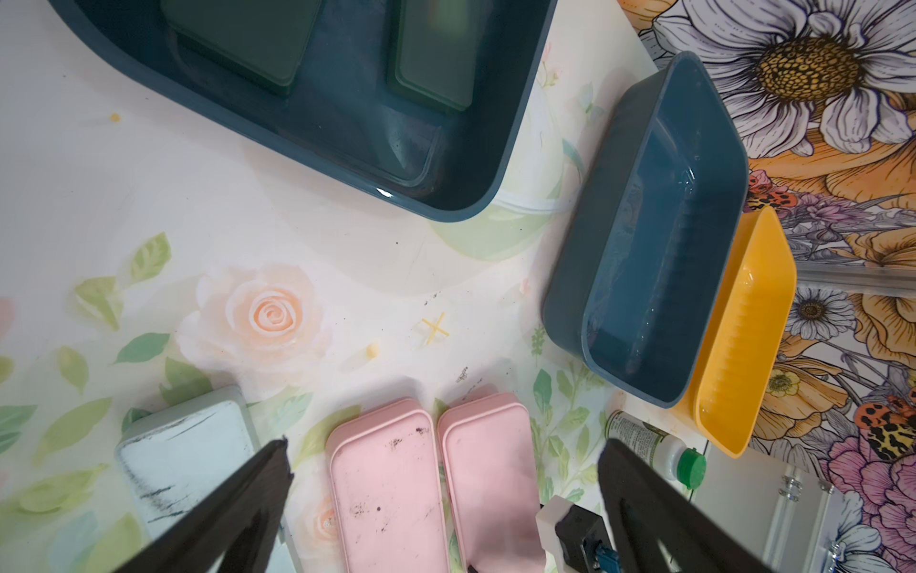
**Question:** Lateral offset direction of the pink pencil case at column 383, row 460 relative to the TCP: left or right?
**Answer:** Left.

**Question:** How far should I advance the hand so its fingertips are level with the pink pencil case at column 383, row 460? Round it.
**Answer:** 10 centimeters.

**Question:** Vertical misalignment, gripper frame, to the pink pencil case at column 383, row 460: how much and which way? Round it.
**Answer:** Down 15 centimeters.

